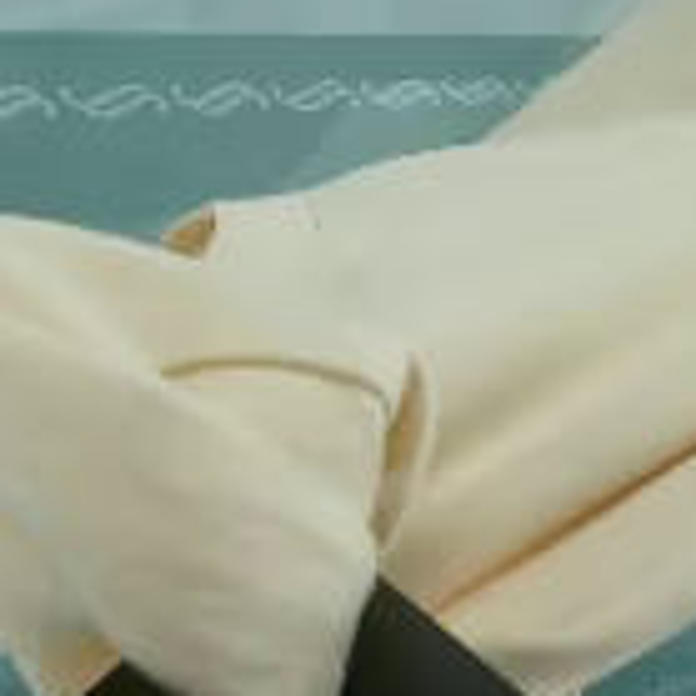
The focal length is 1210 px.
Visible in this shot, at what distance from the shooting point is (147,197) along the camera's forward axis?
1.138ft

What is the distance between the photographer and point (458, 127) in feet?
1.361

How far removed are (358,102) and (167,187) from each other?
76mm

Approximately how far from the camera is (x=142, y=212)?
0.346 m

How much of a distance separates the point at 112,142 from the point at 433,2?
132 millimetres

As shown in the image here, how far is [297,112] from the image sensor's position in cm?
37.9

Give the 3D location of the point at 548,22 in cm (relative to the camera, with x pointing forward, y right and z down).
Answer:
(44.2, 7.2, -11.7)

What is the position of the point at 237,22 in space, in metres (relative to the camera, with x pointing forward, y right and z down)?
(0.370, -0.033, -0.099)

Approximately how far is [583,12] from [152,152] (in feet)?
0.618

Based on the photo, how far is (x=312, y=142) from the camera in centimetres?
38.1

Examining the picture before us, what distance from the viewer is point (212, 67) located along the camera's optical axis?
0.363 m

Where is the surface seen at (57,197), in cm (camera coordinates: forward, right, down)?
(33.2, -8.0, -4.1)

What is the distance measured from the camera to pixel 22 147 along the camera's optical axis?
1.075 ft

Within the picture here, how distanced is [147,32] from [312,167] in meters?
0.065

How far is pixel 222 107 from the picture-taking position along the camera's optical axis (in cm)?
36.4

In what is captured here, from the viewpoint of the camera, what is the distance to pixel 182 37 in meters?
0.358

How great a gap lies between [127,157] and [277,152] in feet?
0.166
